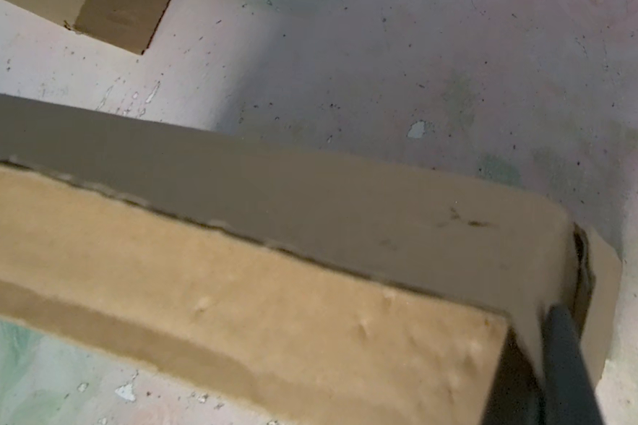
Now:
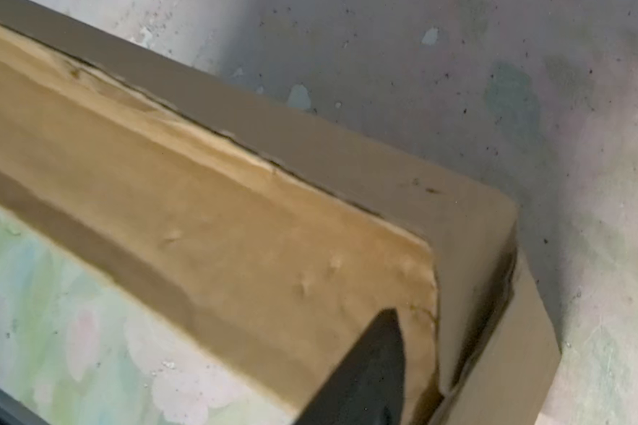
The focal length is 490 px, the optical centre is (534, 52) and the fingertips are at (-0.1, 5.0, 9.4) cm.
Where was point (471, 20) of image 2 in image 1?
[458, 113]
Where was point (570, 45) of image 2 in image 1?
[557, 137]
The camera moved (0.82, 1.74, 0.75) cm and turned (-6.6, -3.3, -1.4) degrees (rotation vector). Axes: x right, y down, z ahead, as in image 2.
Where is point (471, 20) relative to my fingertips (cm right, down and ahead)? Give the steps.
Match in image 1: (458, 113)
Lens distortion: small, but non-square pixels can throw off triangulation
Depth ≈ 29.3 cm
Right of the camera = (x - centre x) * depth / focal length = (471 - 534) * 29.3 / 490 = -3.8 cm
Down from the camera = (y - centre y) * depth / focal length = (20 - 52) * 29.3 / 490 = -1.9 cm
From the fingertips = (right, down, depth) - fingertips = (-3.8, -1.9, 29.3) - (-0.1, 5.0, 9.4) = (-3.7, -6.9, 19.9) cm
If I closed now, would that point be between the fingertips? no
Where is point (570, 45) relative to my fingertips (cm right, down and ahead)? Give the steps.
Match in image 1: (557, 137)
Lens distortion: small, but non-square pixels can throw off triangulation
Depth ≈ 27.4 cm
Right of the camera = (x - centre x) * depth / focal length = (570 - 534) * 27.4 / 490 = 2.0 cm
Down from the camera = (y - centre y) * depth / focal length = (45 - 52) * 27.4 / 490 = -0.4 cm
From the fingertips = (right, down, depth) - fingertips = (2.0, -0.4, 27.4) - (-0.1, 5.0, 9.4) = (2.1, -5.4, 18.0) cm
If I closed now, would that point be between the fingertips? no
